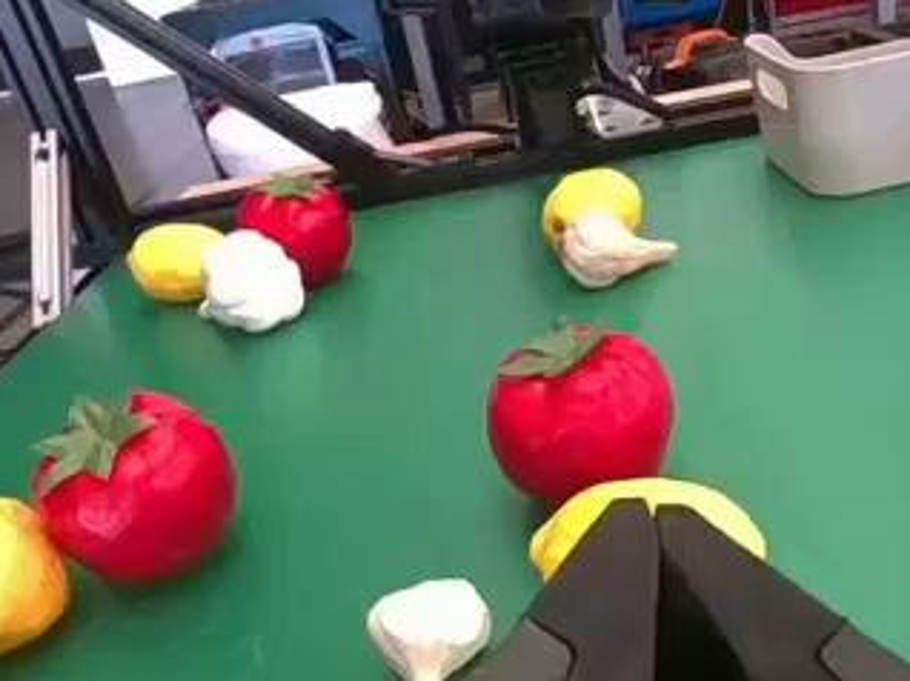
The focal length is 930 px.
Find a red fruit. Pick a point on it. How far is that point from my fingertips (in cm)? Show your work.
Where the fingertips would meet: pixel (657, 538), depth: about 10.9 cm
Red fruit: pixel (138, 470), depth: about 32.3 cm
Ahead = object depth - fingertip depth = 32.3 - 10.9 = 21.4 cm
Right of the fingertips: about -16.0 cm
Down from the fingertips: about 1.3 cm
Straight-line distance = sqrt(ahead^2 + right^2 + down^2) = sqrt(21.4^2 + (-16.0)^2 + 1.3^2) = 26.8 cm
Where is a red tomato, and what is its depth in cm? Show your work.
Pixel: (296, 213)
Edge pixels: (264, 189), (345, 260)
Apparent size = sqrt((345 - 264)^2 + (260 - 189)^2) = 108 px
Real size: about 6.5 cm
Distance from the camera = focal length * real size / apparent size = 930 * 6.5 / 108 = 56.0 cm
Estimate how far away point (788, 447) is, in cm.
36.2
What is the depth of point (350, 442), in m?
0.422
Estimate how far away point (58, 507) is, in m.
0.319
